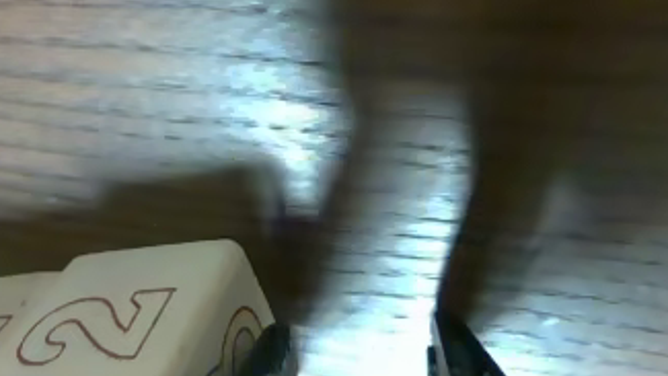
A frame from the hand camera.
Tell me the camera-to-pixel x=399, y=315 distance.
3.9 inches
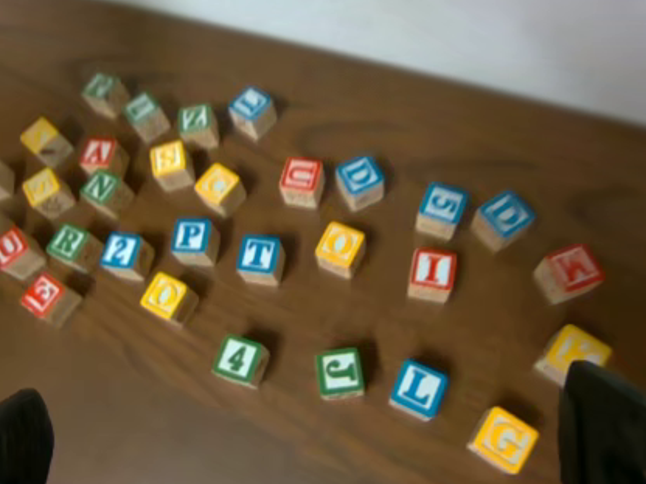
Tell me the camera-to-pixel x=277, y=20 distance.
19.8 inches
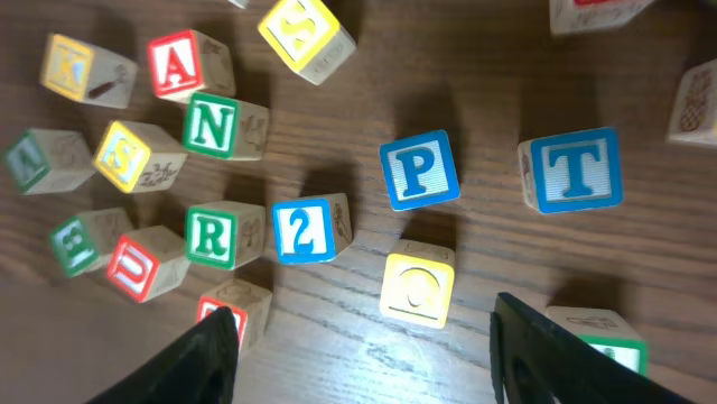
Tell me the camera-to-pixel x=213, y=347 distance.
3.4 inches
